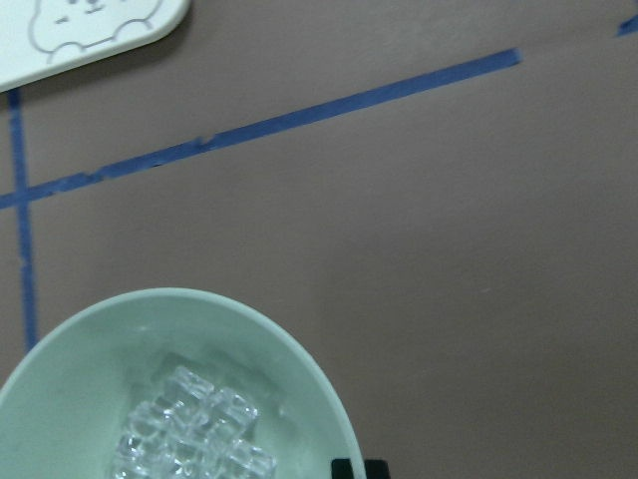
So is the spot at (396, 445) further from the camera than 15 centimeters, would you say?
Yes
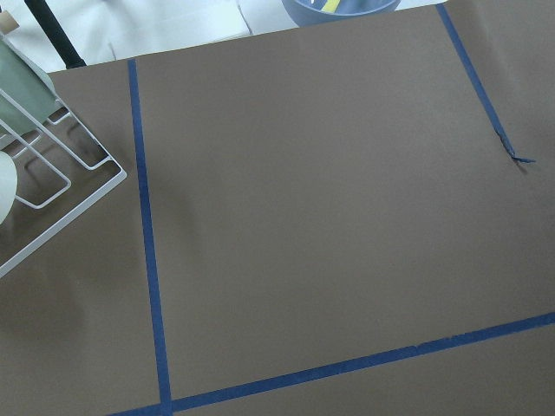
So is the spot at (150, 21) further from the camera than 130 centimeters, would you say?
No
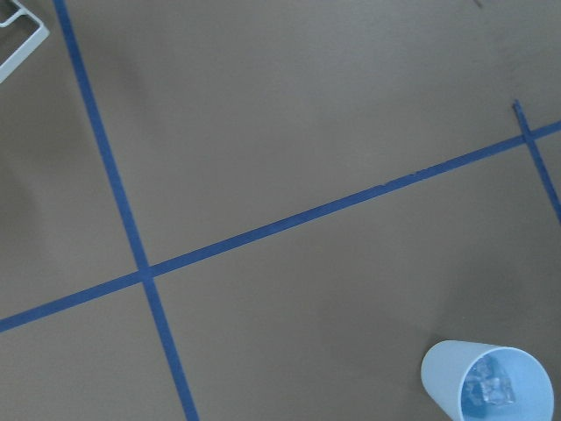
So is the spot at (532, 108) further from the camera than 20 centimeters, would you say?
Yes
